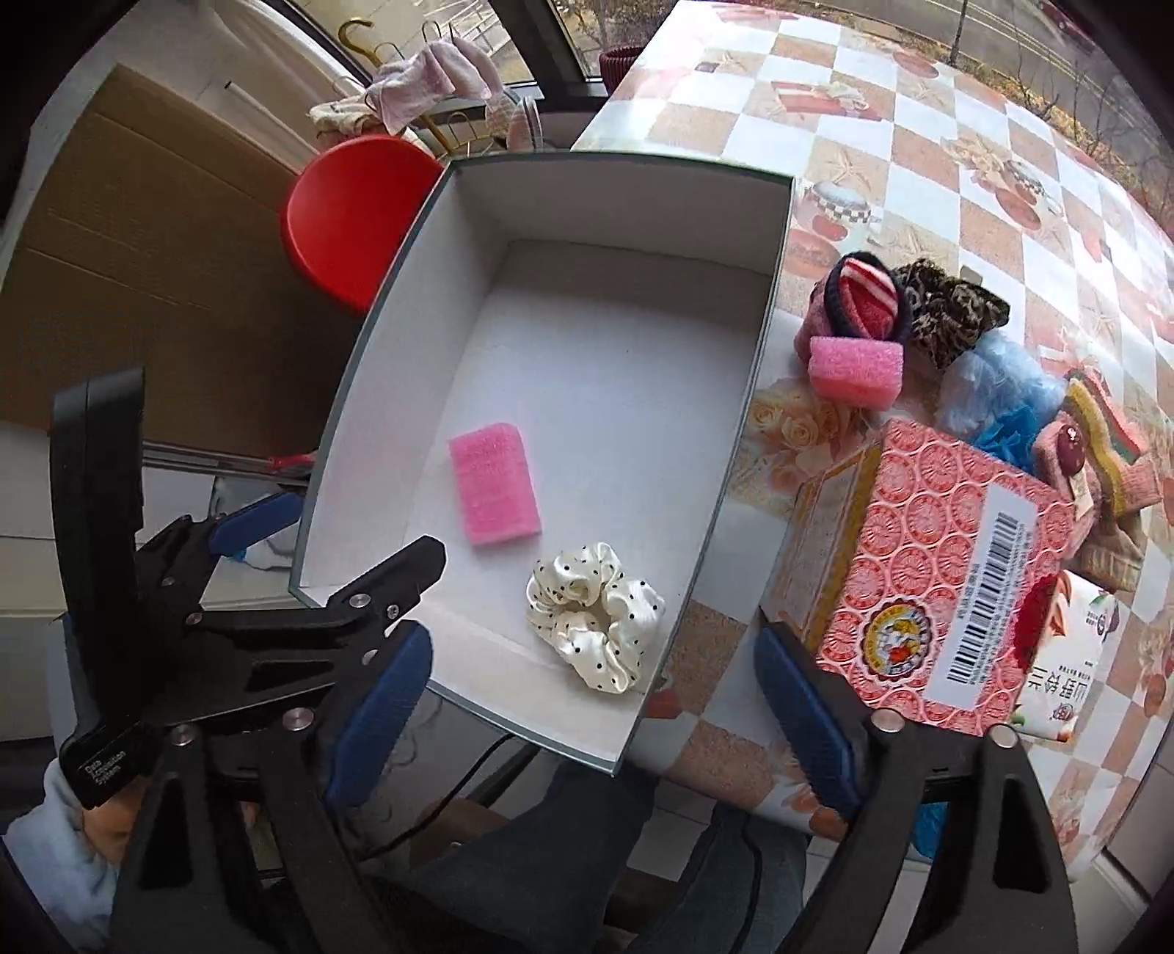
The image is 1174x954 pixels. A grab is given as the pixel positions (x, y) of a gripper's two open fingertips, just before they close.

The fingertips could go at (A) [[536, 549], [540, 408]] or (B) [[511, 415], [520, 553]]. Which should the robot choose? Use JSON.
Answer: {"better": "B", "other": "slips"}

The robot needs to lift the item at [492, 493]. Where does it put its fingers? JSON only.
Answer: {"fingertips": [[495, 553], [500, 419]]}

